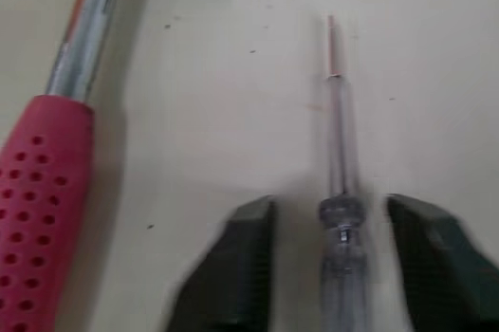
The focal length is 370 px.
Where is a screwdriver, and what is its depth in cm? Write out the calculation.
Location: (342, 210)
Endpoints: (319, 211), (364, 210)
Span in pixels = sqrt((364 - 319)^2 + (211 - 210)^2) = 45 px
True span ≈ 1.2 cm
Depth = focal length * true span / span in pixels = 370 * 1.2 / 45 = 9.9 cm
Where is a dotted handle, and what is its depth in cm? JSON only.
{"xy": [44, 162], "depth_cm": 9.1}
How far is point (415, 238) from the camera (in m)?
0.080
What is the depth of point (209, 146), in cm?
10.7
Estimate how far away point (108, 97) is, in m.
0.106
